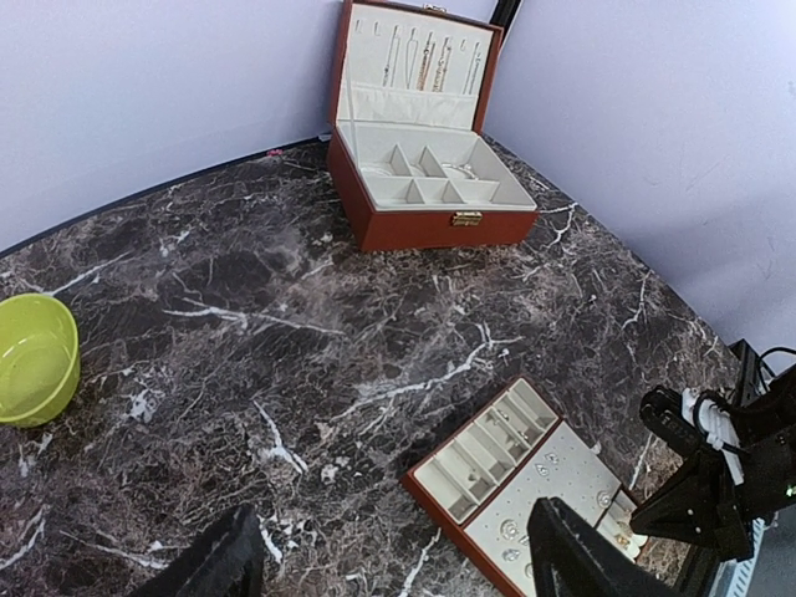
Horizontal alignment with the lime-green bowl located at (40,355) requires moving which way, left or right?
left
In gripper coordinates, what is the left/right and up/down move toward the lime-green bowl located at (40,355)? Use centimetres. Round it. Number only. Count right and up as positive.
(-30, -7)
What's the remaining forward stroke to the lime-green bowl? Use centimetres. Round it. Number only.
17
